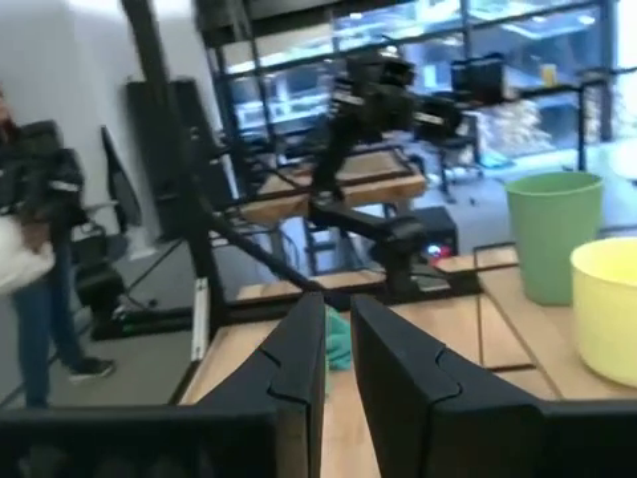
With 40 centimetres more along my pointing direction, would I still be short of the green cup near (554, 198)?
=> no
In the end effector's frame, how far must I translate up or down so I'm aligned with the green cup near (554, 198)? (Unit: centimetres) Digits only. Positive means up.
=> -4.7
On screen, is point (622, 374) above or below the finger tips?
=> below
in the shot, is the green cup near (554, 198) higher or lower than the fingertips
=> higher
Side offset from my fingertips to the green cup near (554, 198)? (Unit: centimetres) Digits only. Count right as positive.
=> 21.6
